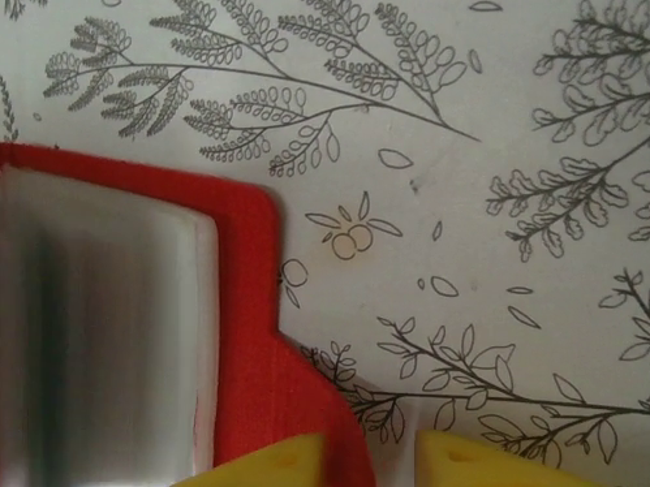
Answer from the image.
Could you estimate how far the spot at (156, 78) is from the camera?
11.5 centimeters

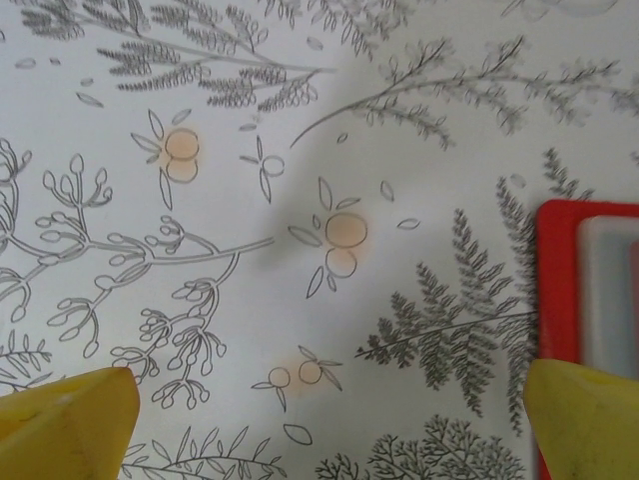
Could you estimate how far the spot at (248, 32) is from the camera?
12.8 centimeters

